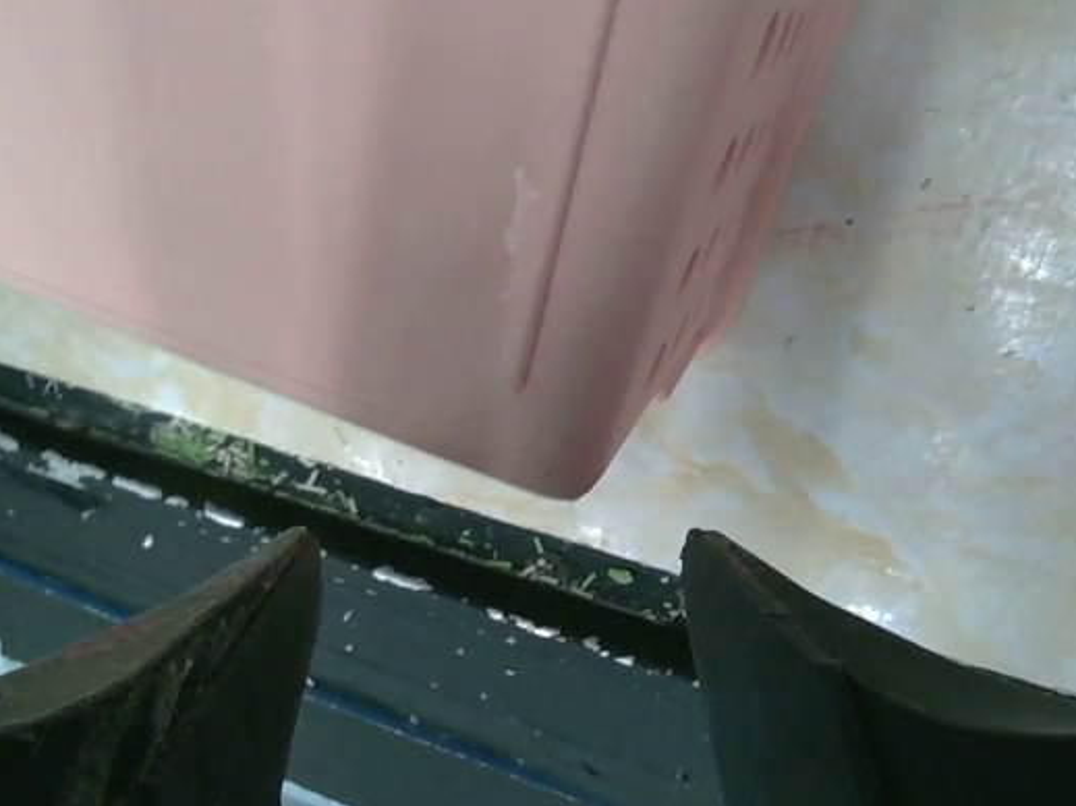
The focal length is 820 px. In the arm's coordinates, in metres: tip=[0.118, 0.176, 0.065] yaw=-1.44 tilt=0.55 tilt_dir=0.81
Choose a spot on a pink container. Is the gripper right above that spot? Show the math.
Pink container: pixel (436, 183)
Going straight down, the gripper lands at: (592, 420)
Error right in the picture ≈ 0.002 m
Error up in the picture ≈ 0.068 m
Picture right, in the arm's axes = (cos(yaw), sin(yaw)) = (cos(-1.44), sin(-1.44)) = (0.130, -0.991)
Picture up, in the arm's axes = (-sin(yaw), cos(yaw)) = (0.991, 0.130)
Move = error right * picture right + error up * picture up = 0.002 * (0.130, -0.991) + 0.068 * (0.991, 0.130) = (0.068, 0.007) m
Goal = tip + move = (0.118, 0.176) + (0.068, 0.007) = (0.186, 0.183) m
Distance to move = sqrt(0.068^2 + 0.007^2) = 0.068 m
Lined up (within 0.02 m)? 0.068 >= 0.02, so no
